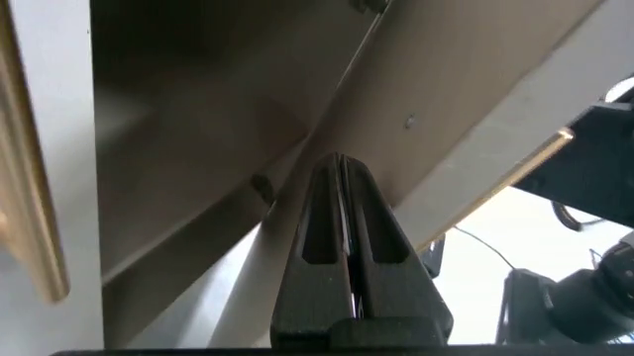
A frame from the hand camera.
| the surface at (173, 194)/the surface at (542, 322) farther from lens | surface at (542, 322) |
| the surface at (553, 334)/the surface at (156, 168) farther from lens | surface at (553, 334) |
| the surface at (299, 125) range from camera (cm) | 51.8 |
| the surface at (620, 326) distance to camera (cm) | 36.5 |
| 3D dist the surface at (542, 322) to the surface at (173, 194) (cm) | 48.7 |
